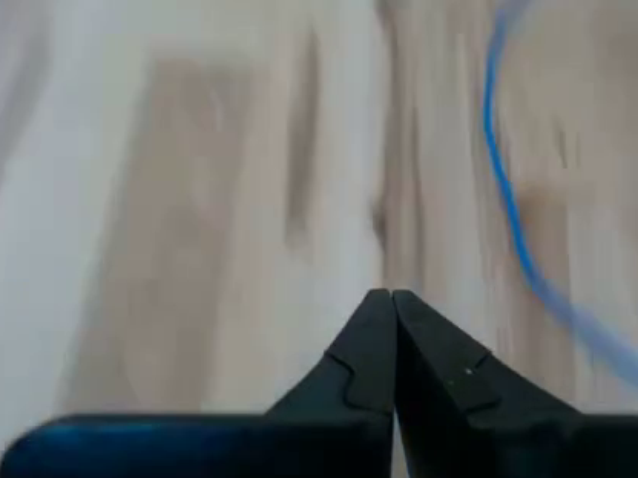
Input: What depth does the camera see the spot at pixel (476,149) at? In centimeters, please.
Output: It's roughly 16.9cm from the lens.
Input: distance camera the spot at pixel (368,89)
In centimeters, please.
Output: About 18.1cm from the camera.
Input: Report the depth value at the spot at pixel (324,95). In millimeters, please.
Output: About 181mm.
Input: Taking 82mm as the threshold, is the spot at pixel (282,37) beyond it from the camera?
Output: yes
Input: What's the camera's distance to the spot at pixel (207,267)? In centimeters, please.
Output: That's 16.1cm.
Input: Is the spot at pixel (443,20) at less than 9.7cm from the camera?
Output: no
